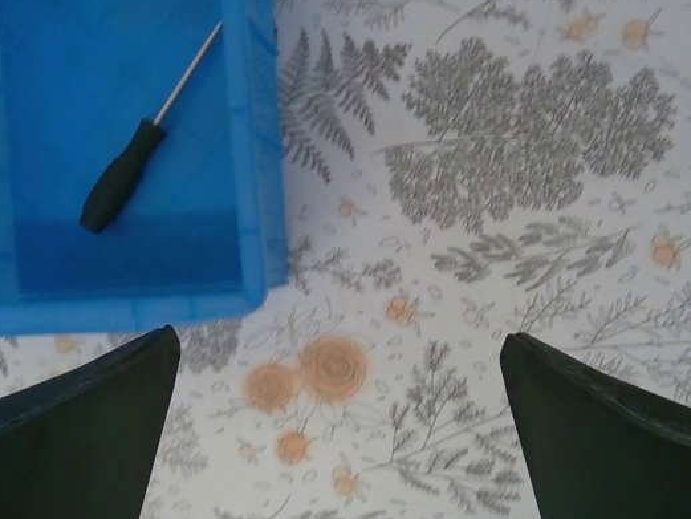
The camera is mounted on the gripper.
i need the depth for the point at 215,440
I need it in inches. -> That's 12.5 in.
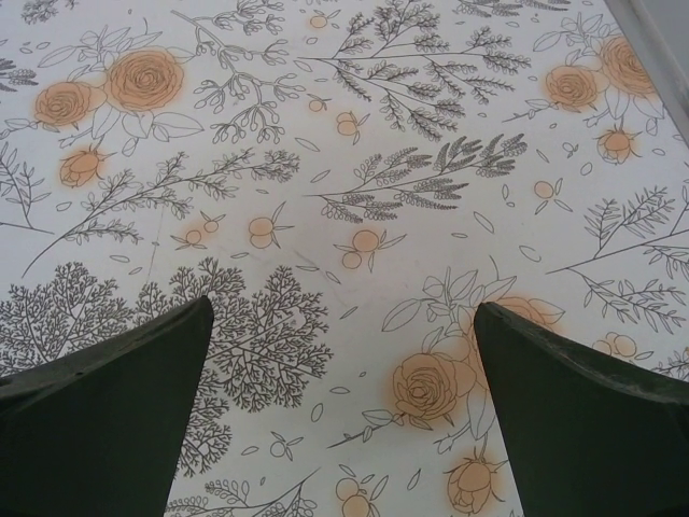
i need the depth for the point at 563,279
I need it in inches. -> That's 7.4 in.
